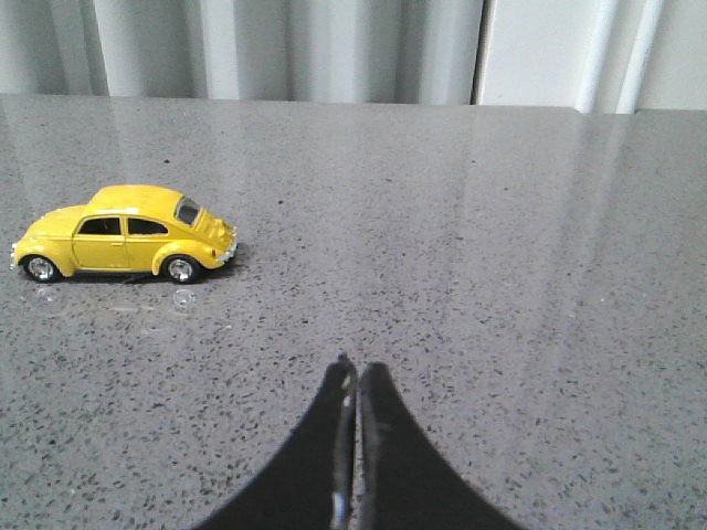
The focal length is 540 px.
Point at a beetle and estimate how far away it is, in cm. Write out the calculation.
Position in the image: (124, 234)
Endpoints: (124, 272), (125, 184)
Size in pixels = √((125 − 124)² + (272 − 184)²) = 88 px
Actual size ≈ 4.8 cm
Depth = focal length × actual size / size in pixels = 540 × 4.8 / 88 = 29.5 cm
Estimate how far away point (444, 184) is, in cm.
41.6
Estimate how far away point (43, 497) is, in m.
0.171
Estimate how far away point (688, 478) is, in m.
0.185
